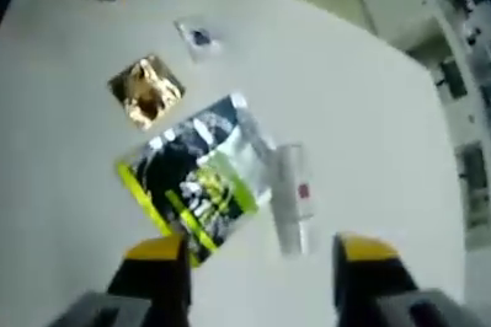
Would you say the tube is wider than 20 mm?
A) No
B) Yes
B

